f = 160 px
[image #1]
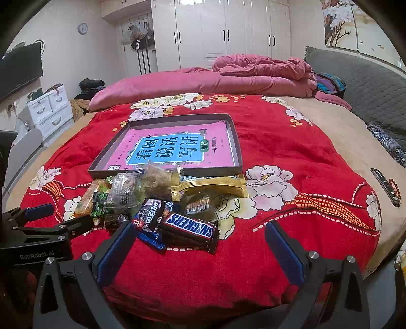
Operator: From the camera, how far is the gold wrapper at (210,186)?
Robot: approx. 20.7 cm
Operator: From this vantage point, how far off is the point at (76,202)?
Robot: approx. 23.2 cm
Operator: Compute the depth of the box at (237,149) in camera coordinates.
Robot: approx. 29.0 cm
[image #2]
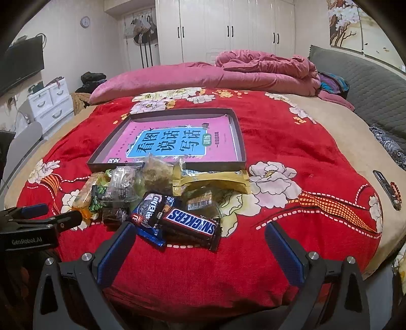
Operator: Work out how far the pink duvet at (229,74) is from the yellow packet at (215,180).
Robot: approx. 70.5 cm
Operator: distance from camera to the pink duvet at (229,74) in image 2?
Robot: approx. 65.3 cm
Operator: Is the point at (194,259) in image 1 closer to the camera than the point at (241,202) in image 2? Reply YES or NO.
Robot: YES
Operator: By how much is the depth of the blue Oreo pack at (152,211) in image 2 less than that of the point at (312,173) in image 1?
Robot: 5.5 cm
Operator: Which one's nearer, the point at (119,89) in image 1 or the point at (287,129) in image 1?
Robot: the point at (287,129) in image 1
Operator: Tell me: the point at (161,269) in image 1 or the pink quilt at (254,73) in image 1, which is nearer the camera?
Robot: the point at (161,269) in image 1
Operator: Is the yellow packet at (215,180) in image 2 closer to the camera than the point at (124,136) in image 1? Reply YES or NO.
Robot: YES
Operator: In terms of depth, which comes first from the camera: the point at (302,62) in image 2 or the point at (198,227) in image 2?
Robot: the point at (198,227) in image 2
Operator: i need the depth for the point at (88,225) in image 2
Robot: approx. 18.7 cm
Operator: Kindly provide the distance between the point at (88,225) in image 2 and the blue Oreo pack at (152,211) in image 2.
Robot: approx. 11.6 cm
